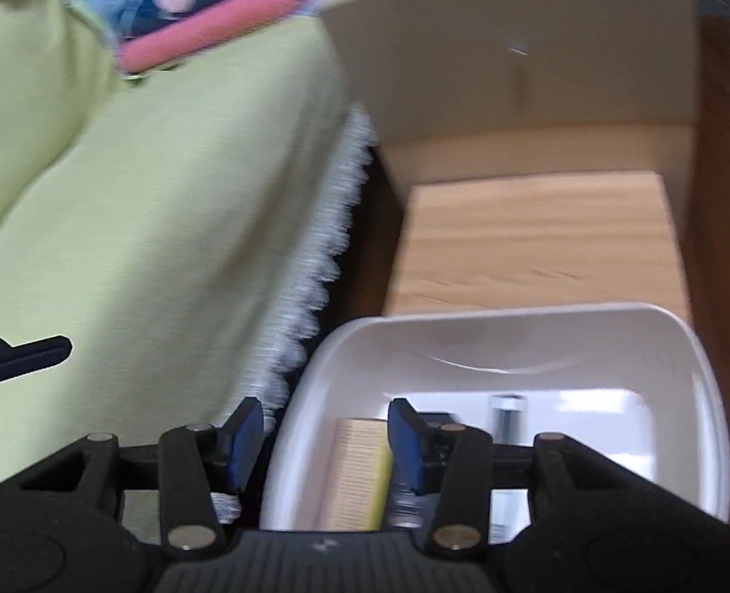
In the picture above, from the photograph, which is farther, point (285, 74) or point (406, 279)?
point (285, 74)

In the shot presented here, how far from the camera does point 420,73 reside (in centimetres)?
44.8

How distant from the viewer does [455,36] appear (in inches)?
15.82

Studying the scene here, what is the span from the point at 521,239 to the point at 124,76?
3.333 ft

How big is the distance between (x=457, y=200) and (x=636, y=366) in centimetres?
30.7

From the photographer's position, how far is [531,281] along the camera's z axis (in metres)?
0.440

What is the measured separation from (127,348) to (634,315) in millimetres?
411

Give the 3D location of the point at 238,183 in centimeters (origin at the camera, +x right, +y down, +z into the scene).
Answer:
(-14.4, -13.1, 49.6)

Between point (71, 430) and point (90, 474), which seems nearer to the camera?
point (90, 474)

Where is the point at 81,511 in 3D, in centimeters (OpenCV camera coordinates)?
(-4.2, 3.3, 5.3)

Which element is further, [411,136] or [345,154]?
[345,154]

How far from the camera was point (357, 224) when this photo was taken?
2.528ft

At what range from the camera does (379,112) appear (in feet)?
1.657

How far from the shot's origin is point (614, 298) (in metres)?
0.390

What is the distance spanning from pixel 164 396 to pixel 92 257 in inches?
6.08

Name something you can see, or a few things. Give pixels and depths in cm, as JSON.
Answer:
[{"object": "yellow box", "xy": [356, 474], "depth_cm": 31.5}, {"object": "lime-green sofa cover", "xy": [122, 212], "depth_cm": 41.4}, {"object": "tub", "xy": [517, 325], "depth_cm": 30.9}, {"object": "light wooden board", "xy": [535, 237], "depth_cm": 46.8}]

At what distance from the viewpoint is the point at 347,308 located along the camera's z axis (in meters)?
0.790

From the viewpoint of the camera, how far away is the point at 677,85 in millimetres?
351
